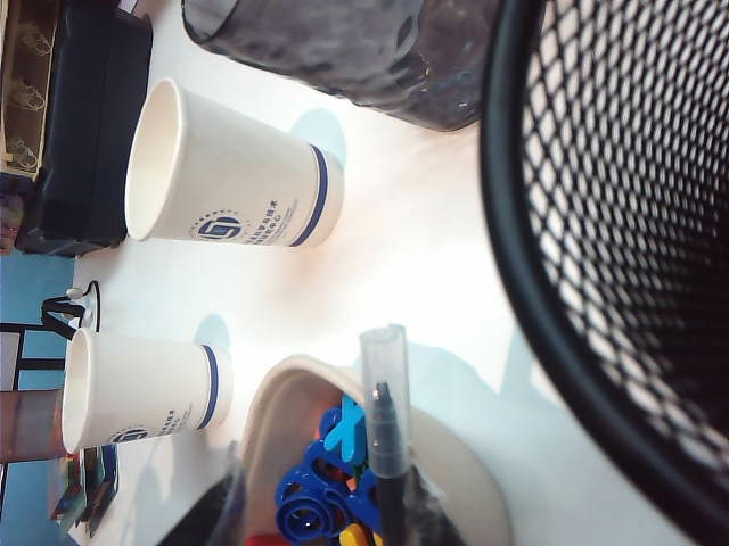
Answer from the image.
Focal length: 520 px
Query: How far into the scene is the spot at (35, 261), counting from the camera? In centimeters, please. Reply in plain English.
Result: Relative to the camera, the spot at (35, 261) sits at a depth of 273.9 cm.
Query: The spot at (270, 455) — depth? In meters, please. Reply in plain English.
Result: Relative to the camera, the spot at (270, 455) sits at a depth of 0.211 m.
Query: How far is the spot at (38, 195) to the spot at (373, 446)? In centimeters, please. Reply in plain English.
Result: From the spot at (38, 195) to the spot at (373, 446) it is 59.1 cm.
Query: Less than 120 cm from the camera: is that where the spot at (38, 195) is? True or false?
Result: True
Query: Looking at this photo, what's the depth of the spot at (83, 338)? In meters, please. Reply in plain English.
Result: The spot at (83, 338) lies at roughly 0.319 m from the camera.
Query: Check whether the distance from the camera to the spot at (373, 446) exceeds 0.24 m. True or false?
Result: False
